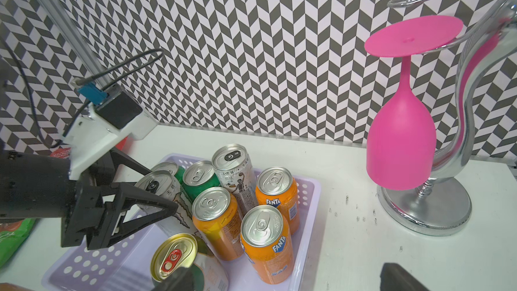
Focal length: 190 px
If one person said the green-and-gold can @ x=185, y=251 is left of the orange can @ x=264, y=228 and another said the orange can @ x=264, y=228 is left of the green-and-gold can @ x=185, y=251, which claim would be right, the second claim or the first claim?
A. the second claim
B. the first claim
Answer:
B. the first claim
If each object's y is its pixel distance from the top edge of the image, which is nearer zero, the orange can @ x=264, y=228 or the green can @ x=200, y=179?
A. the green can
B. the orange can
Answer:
A. the green can
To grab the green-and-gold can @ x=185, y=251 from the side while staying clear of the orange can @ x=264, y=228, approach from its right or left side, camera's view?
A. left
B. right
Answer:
A. left
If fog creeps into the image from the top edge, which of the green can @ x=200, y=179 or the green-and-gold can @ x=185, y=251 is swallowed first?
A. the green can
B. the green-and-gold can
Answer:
A. the green can
